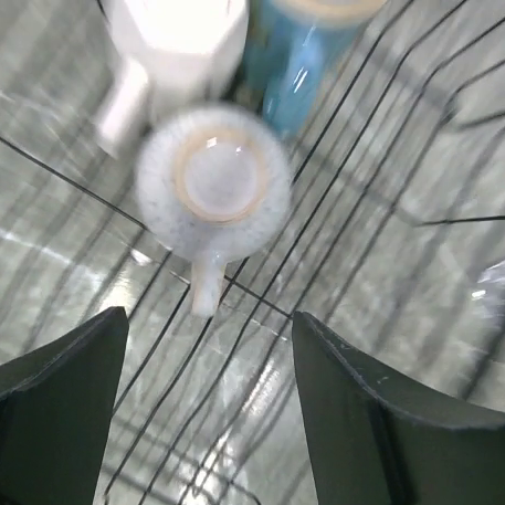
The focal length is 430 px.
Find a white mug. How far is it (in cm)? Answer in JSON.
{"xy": [213, 170], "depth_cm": 23.9}
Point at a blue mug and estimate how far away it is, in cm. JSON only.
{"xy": [297, 38], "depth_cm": 23.4}
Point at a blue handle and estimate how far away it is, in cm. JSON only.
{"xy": [290, 94], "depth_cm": 24.3}
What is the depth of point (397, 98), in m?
0.369
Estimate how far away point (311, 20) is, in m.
0.222
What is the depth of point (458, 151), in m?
0.377
